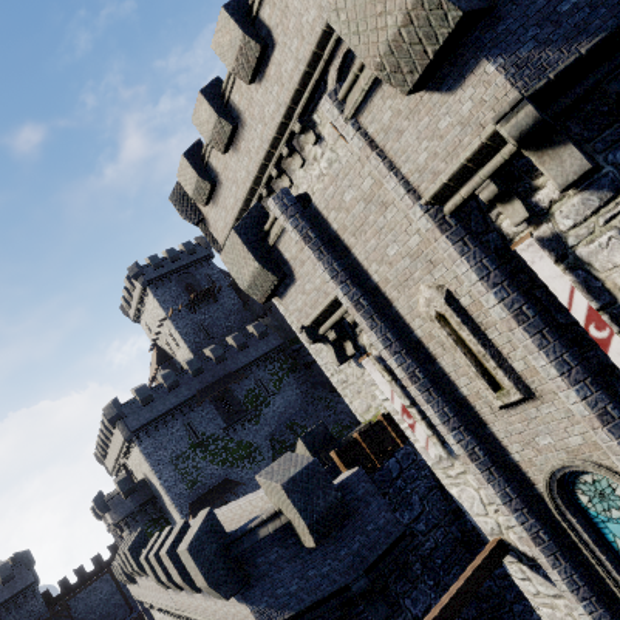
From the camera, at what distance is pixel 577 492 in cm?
1008

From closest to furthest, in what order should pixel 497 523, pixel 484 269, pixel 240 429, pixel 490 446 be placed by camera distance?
1. pixel 484 269
2. pixel 490 446
3. pixel 497 523
4. pixel 240 429

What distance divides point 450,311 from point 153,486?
143 ft

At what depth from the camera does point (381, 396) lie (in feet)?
42.6

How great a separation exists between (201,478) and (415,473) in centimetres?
3404

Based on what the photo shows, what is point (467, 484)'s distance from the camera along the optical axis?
11882mm

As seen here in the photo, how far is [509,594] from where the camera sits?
1495 centimetres

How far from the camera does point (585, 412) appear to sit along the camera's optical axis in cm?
845

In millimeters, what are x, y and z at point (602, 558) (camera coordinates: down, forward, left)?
(4758, 10035, -5463)

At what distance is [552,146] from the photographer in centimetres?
750

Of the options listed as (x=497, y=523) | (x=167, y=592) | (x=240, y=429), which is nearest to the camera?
(x=497, y=523)

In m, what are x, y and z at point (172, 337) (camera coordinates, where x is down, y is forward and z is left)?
(3.50, 59.05, 17.11)

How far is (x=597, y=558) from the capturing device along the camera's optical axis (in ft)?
33.0

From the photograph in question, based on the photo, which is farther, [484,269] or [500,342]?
[500,342]

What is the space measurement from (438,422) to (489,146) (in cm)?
568

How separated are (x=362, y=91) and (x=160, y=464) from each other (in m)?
42.9

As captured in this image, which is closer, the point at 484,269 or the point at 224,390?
the point at 484,269

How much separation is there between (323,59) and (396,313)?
7411mm

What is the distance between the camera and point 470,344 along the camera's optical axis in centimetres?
997

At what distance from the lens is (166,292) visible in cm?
5942

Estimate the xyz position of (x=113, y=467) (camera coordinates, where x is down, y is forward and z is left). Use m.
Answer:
(19.18, 56.64, 23.90)

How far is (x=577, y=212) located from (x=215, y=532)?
11763 millimetres

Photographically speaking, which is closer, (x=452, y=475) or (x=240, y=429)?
(x=452, y=475)
